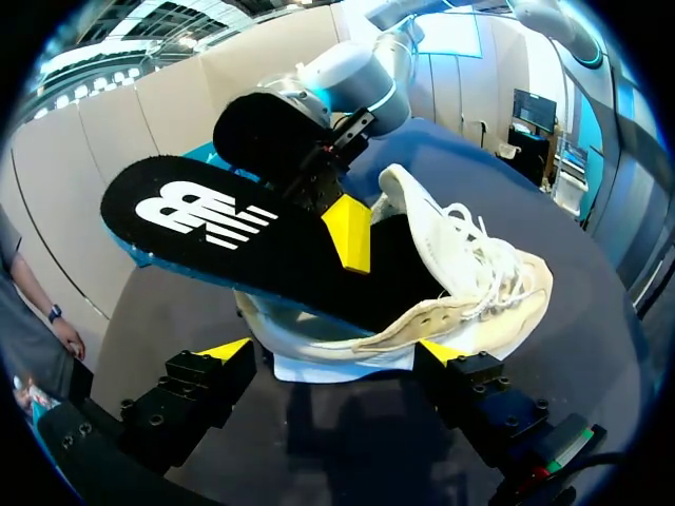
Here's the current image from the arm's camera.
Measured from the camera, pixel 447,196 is 0.341 m away.
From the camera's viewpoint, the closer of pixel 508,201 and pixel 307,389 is pixel 307,389.
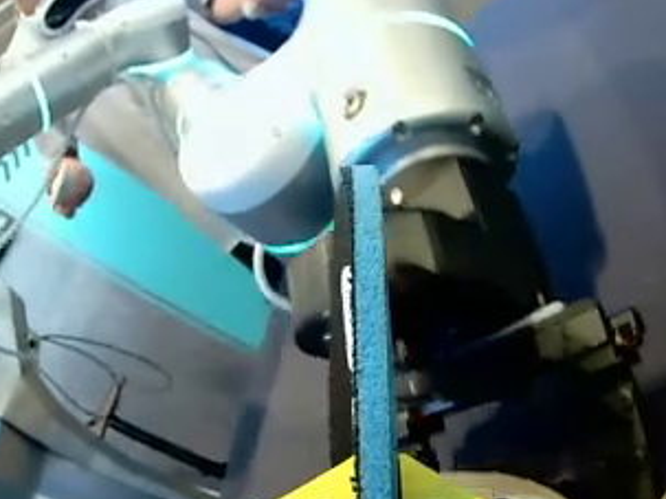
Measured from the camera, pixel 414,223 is 0.156 m away.
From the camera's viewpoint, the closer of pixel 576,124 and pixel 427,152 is pixel 427,152.
